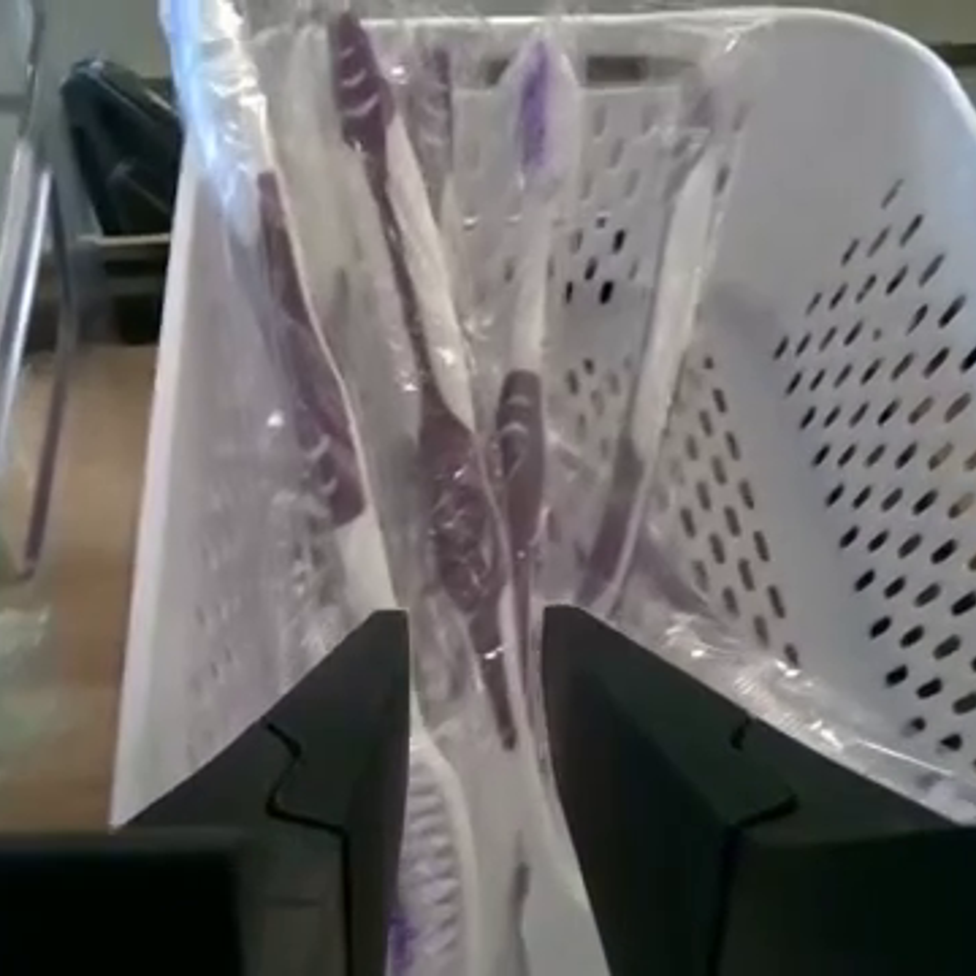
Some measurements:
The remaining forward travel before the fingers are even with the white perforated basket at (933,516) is 6cm.
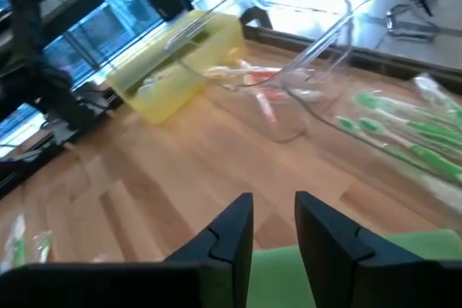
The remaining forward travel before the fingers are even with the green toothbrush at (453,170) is 13cm.
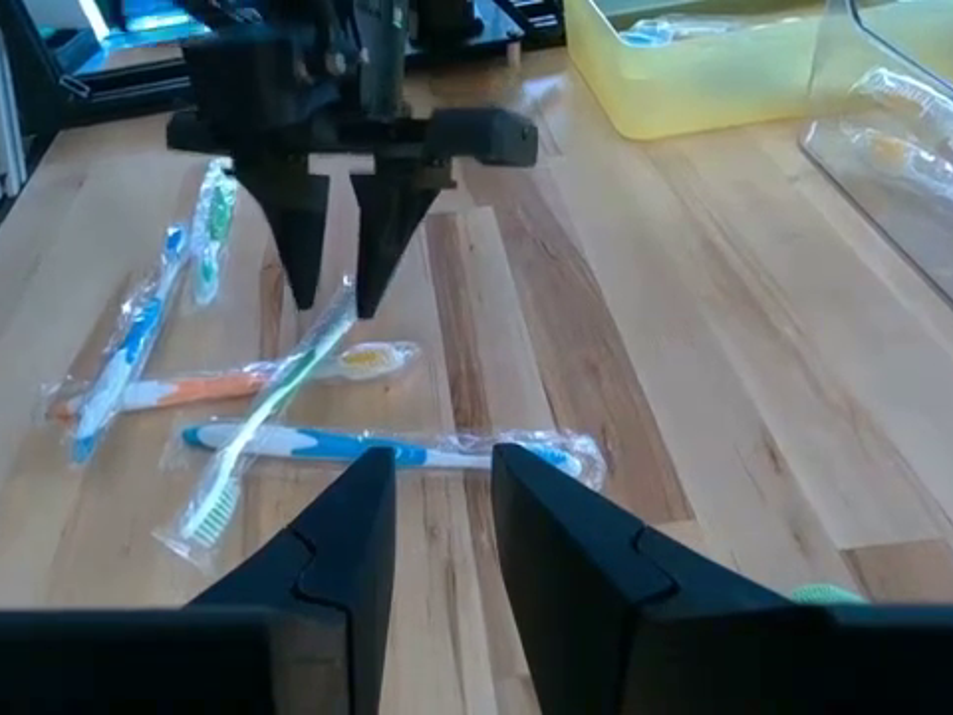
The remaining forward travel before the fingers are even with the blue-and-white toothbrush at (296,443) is 17cm.
